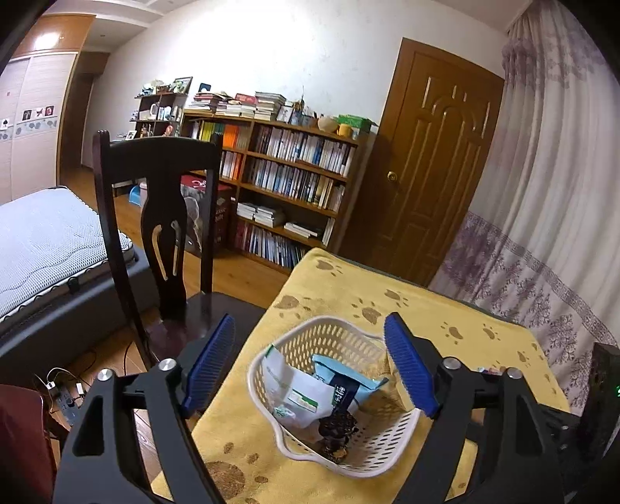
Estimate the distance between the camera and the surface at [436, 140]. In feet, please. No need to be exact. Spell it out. four feet
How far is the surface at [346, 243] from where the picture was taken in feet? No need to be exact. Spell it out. six feet
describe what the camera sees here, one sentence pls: A gripper with blue pads is over a table with a yellow paw-print cloth and a white plastic basket of packets, in a room with a dark chair, a bed, a full bookshelf, a wooden door and patterned curtains.
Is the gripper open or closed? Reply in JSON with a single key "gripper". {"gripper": "open"}
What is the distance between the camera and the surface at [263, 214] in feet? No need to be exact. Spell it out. six feet
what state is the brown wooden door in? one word shut
